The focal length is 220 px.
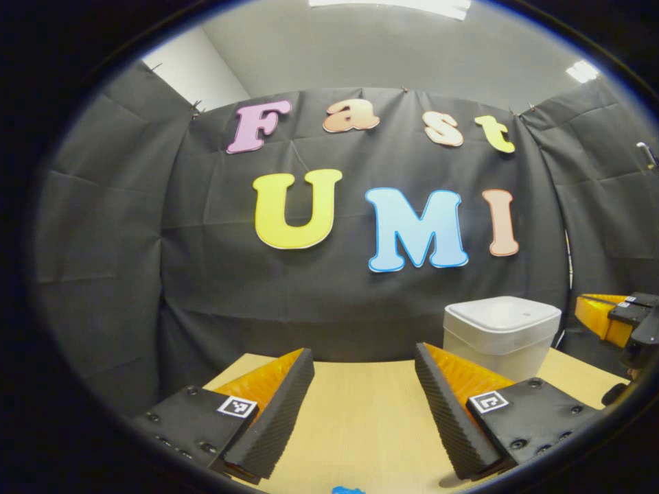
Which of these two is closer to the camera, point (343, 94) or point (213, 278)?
point (213, 278)

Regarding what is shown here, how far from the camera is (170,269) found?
2.706ft

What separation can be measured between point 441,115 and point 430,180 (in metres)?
0.51

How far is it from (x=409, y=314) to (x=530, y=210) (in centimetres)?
89.3

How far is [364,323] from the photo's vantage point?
2.414 ft

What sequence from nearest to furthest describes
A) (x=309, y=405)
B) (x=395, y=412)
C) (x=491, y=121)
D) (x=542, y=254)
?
(x=395, y=412) → (x=309, y=405) → (x=542, y=254) → (x=491, y=121)

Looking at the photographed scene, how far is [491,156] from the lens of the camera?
813 mm

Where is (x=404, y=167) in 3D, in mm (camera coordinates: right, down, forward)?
(309, -387, 831)

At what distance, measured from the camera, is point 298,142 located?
0.89m

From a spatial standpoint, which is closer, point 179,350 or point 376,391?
point 376,391

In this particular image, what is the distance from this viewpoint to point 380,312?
2.411 ft

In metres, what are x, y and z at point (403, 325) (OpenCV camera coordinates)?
(0.266, 0.327, 0.721)

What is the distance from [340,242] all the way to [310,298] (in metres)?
0.25

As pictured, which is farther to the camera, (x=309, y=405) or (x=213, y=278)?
(x=213, y=278)

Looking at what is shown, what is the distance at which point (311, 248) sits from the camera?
78.7 cm

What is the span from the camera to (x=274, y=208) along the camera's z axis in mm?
816

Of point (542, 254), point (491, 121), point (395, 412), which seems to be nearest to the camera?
point (395, 412)

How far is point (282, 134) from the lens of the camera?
0.90m

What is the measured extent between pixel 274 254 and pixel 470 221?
31.54 inches

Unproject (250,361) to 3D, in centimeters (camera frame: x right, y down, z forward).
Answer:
(-31.8, 49.5, 70.7)

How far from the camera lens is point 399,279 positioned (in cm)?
74.6

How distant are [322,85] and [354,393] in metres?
1.89

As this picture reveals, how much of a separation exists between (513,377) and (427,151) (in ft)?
3.26
